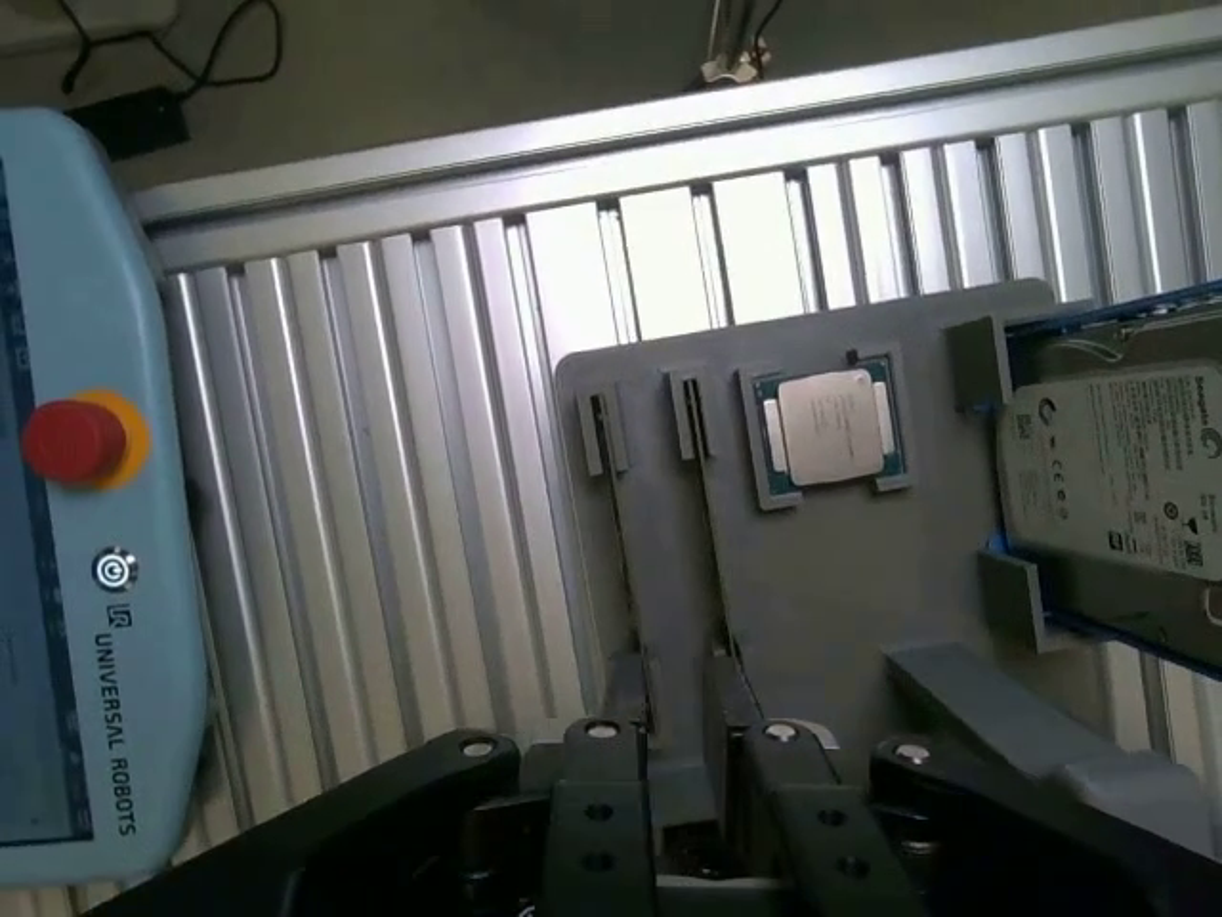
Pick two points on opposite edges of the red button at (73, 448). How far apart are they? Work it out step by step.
Actual size ≈ 2.9 cm
Endpoints: (73, 402), (73, 484)
Apparent size = 484 - 402 = 82 px
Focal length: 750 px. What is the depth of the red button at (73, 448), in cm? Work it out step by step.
Depth = focal length · actual size / apparent size = 750 · 2.9 / 82 = 26.5 cm
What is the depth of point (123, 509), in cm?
28.1
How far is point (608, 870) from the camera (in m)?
0.08
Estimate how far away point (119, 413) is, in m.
0.28
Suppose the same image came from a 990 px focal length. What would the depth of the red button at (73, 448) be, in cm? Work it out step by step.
Depth = focal length · actual size / apparent size = 990 · 2.9 / 82 = 35.0 cm
